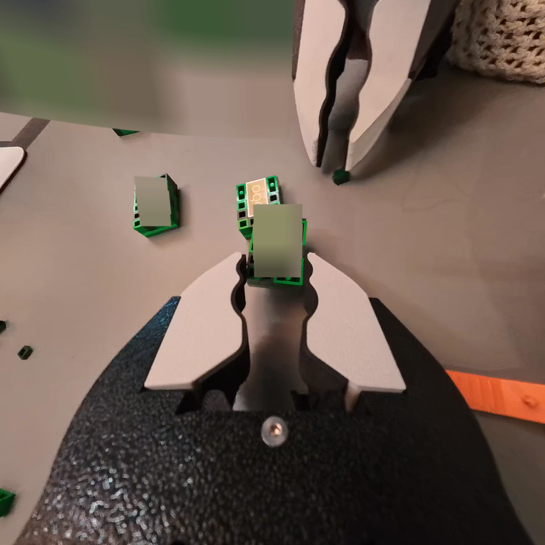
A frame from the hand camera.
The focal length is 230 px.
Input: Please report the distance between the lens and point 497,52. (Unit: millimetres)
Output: 169 mm
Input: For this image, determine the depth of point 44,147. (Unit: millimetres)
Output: 302 mm
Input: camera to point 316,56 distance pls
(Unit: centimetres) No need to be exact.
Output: 14 cm
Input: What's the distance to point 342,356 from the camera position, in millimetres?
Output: 70 mm
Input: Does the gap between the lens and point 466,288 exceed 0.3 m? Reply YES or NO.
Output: NO
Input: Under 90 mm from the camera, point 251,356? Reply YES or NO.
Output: NO
